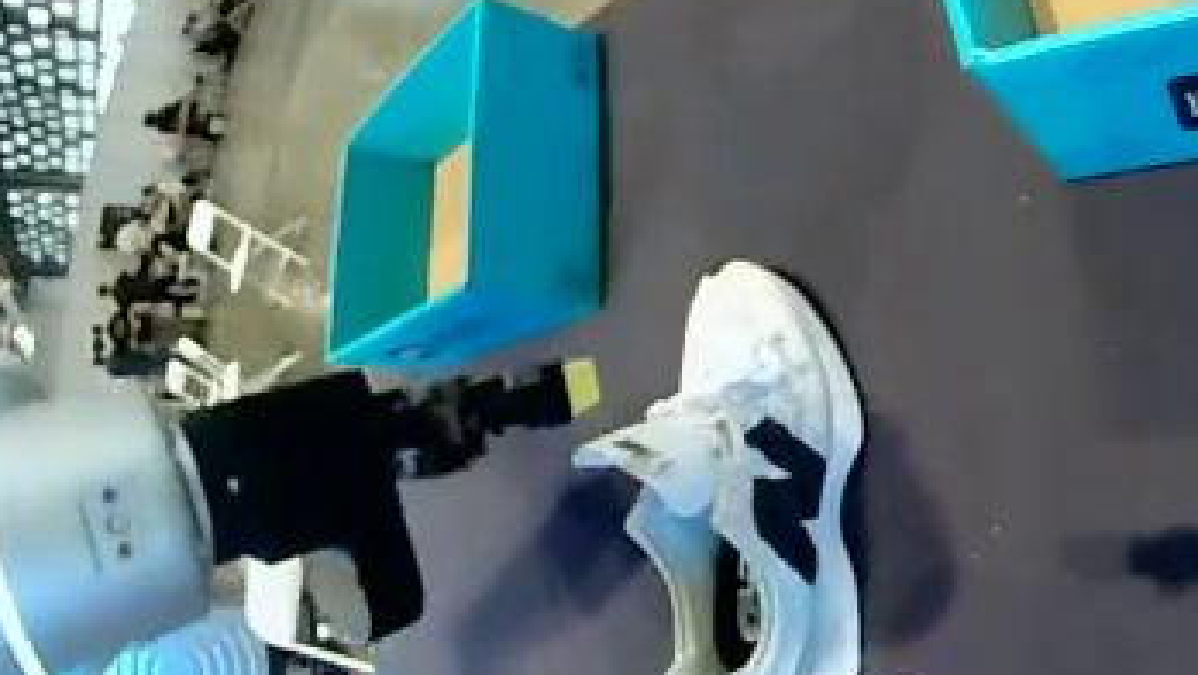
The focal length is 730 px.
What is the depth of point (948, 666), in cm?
38.5
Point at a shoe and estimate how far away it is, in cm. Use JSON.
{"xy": [745, 490], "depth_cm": 40.3}
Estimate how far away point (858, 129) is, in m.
0.44
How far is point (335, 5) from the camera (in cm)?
430.4
